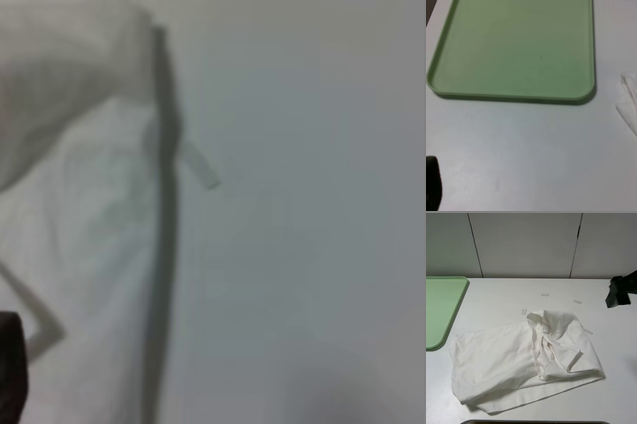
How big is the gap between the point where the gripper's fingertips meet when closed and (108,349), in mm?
152

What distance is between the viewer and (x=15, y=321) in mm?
116

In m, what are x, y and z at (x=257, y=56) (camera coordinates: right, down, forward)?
(0.023, -0.079, 0.272)

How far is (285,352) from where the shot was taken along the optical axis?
269 millimetres

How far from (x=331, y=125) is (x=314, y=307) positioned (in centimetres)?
9.3

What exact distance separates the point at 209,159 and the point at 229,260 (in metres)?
0.052

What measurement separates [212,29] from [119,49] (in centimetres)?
4.8

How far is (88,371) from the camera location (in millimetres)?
257

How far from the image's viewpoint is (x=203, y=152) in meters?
0.268

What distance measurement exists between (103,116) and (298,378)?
0.537ft

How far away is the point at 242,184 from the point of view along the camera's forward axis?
0.270m

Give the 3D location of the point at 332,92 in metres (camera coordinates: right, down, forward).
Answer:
(0.061, -0.061, 0.273)

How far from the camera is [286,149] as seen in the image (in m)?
0.272

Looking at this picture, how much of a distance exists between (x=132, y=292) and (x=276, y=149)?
10.1 cm

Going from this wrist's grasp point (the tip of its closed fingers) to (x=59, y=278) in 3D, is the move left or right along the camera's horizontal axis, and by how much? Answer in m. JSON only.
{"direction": "left", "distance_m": 0.078}

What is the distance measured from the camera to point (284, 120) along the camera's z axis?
0.272 metres

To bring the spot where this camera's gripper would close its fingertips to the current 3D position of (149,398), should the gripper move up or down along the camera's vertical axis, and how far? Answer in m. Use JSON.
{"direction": "down", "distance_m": 0.061}

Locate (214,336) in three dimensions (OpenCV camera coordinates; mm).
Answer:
(1, 63, 268)

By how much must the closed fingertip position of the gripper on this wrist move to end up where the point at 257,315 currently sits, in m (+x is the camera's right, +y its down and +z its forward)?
(0.020, 0.021, 0.149)

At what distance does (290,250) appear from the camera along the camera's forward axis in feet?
0.886

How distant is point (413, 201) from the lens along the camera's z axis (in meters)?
0.274

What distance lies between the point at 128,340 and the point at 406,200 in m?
0.156
